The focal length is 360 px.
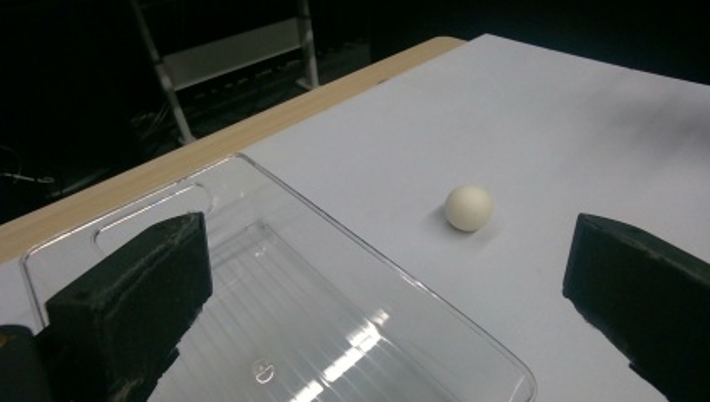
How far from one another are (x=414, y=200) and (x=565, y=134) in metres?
0.218

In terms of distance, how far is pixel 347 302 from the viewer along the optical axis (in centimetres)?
27.4

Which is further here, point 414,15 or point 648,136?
point 414,15

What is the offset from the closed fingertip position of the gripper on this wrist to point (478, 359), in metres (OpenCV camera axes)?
(0.072, 0.099, 0.126)

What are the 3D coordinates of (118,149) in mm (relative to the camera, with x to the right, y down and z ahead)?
(-865, -185, 1324)

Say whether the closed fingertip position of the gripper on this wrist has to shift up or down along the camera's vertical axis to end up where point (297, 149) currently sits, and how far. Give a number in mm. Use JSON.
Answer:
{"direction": "up", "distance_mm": 66}

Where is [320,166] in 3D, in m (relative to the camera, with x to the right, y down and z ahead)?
(-0.036, -0.037, 0.401)

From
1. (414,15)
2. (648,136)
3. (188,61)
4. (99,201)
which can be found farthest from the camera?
(188,61)

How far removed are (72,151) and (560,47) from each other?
156.2 centimetres

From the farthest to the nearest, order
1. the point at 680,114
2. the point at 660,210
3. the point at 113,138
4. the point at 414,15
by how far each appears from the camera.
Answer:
the point at 113,138 > the point at 414,15 > the point at 680,114 > the point at 660,210

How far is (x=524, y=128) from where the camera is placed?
17.35 inches

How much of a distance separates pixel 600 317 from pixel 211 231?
320 mm

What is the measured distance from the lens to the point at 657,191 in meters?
0.349

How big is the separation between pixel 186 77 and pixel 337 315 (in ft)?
5.446

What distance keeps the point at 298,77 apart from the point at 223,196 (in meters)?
2.010

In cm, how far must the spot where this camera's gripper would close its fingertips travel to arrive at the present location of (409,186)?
26.2

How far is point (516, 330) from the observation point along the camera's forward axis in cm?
25.2

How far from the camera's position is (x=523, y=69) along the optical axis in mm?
561

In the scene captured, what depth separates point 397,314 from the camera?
0.871 ft

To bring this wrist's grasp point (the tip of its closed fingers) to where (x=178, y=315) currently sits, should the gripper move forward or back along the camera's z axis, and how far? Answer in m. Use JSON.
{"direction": "back", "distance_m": 0.041}

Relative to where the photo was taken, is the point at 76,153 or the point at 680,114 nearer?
the point at 680,114

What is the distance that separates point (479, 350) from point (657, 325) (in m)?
0.204

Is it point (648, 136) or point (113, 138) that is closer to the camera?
point (648, 136)

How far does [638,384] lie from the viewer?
0.224m

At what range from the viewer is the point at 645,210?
332mm

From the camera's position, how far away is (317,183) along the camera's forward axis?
0.380m

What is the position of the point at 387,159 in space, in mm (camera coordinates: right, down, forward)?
(38, -45, 405)
